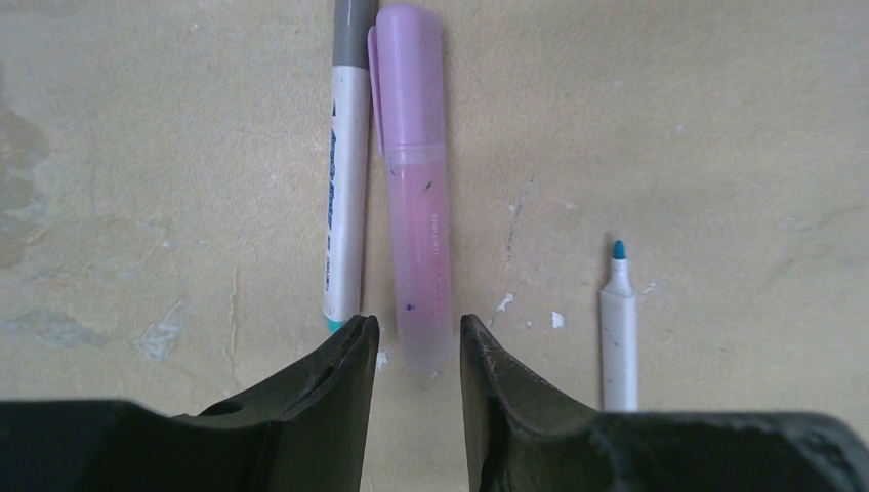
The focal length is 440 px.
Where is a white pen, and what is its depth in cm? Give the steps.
Pixel: (620, 374)
Edges: (601, 327), (635, 326)
Size in the image = sqrt((635 - 601)^2 + (327 - 326)^2) = 34 px
Physical size: about 1.2 cm
Depth = focal length * physical size / size in the image = 440 * 1.2 / 34 = 15.5 cm
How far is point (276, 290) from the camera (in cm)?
16.8
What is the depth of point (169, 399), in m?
0.180
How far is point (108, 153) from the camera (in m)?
0.154
